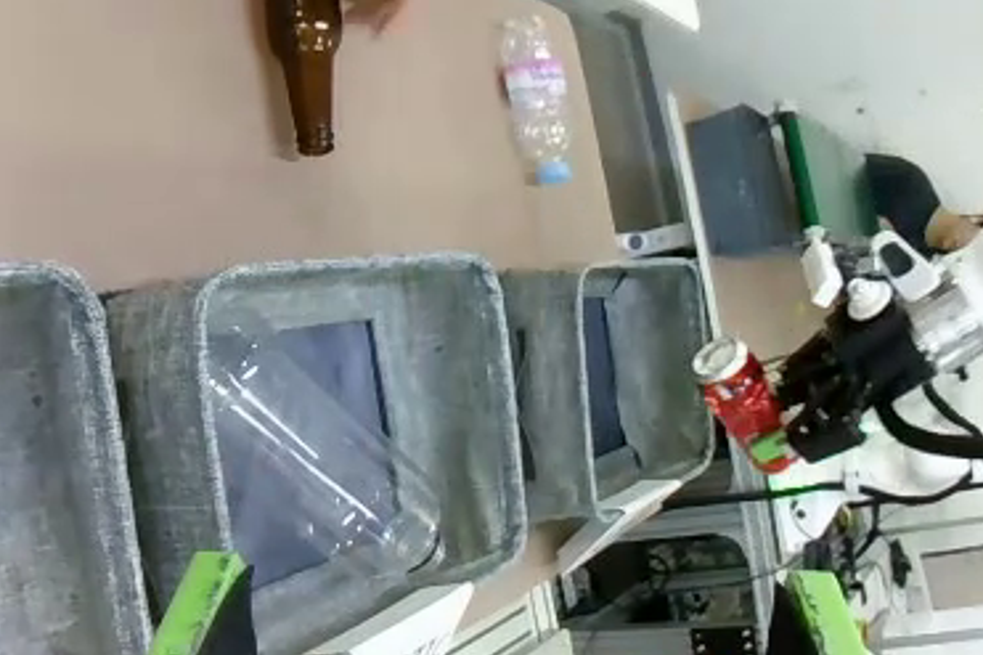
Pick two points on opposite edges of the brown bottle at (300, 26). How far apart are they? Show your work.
True span ≈ 5.1 cm
Edge pixels: (269, 29), (341, 23)
Span in the image = √((341 − 269)² + (29 − 23)²) = 72 px
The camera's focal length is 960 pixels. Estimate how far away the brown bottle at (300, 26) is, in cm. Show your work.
Distance from the camera = focal length × true span / span in the image = 960 × 5.1 / 72 = 68.0 cm
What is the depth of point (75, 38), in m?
0.53
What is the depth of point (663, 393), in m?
1.02
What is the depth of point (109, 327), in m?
0.48
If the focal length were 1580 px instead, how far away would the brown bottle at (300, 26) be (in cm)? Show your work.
Distance from the camera = focal length × true span / span in the image = 1580 × 5.1 / 72 = 111.9 cm
